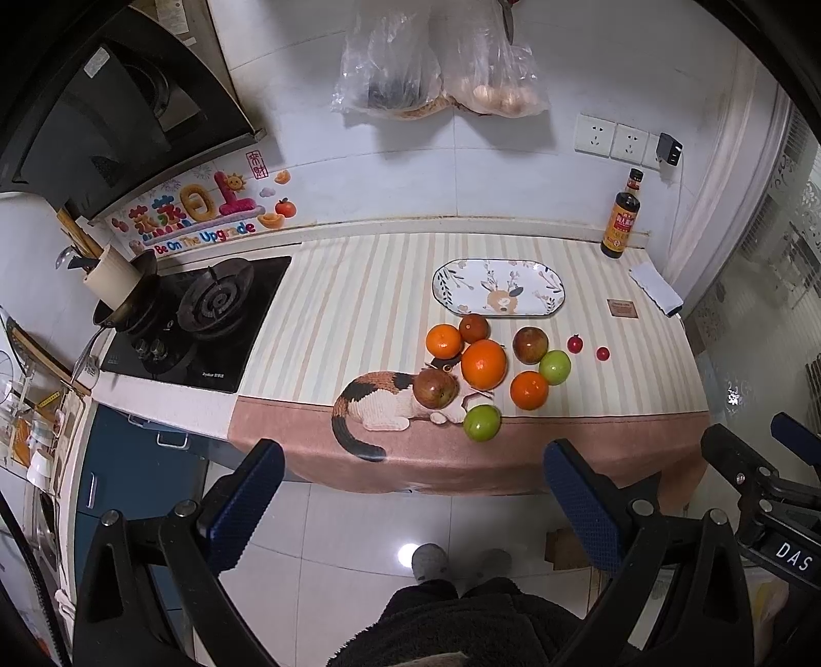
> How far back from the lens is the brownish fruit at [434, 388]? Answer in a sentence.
The brownish fruit at [434, 388] sits 479 millimeters from the camera.
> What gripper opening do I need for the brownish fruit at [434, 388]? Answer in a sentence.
The brownish fruit at [434, 388] has a width of 72 millimeters.
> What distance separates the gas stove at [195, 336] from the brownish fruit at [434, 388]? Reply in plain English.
Straight-line distance, the gas stove at [195, 336] to the brownish fruit at [434, 388]: 619 millimeters.
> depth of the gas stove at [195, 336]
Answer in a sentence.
In camera coordinates, the gas stove at [195, 336] has a depth of 661 millimeters.
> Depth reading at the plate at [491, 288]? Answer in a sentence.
The depth of the plate at [491, 288] is 635 millimeters.
